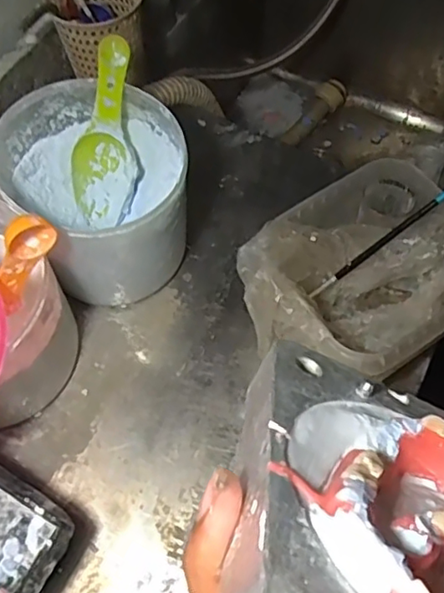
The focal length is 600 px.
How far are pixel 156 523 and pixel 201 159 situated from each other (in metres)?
0.372

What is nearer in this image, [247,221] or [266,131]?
[247,221]

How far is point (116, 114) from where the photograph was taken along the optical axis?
0.511 metres

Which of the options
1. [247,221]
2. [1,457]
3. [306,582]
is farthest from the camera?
[247,221]

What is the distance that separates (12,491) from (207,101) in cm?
47.1

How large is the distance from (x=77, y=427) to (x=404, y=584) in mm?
438

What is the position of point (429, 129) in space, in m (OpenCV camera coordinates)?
(0.369, -0.298, 1.032)

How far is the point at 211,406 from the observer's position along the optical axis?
0.552 metres

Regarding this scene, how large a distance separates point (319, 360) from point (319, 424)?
0.039m

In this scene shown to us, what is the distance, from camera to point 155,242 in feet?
1.661

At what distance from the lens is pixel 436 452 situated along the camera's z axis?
216mm

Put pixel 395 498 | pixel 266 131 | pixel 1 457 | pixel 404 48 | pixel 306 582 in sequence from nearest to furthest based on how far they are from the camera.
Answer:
pixel 306 582 → pixel 395 498 → pixel 1 457 → pixel 404 48 → pixel 266 131

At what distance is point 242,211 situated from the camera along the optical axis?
0.634 metres

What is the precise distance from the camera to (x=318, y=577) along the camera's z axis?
14.6 centimetres

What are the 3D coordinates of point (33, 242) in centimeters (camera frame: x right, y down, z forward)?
(-13.8, -4.0, 43.7)

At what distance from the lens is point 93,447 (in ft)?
1.767

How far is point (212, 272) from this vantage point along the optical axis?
0.610 m

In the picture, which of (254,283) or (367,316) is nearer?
(254,283)

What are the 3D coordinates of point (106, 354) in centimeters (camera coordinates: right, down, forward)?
(-11.0, 5.4, 57.4)

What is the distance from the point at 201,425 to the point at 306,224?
0.663 feet

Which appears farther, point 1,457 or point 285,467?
point 1,457

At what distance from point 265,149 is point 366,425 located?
50.4 centimetres

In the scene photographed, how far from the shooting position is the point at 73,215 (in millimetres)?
560
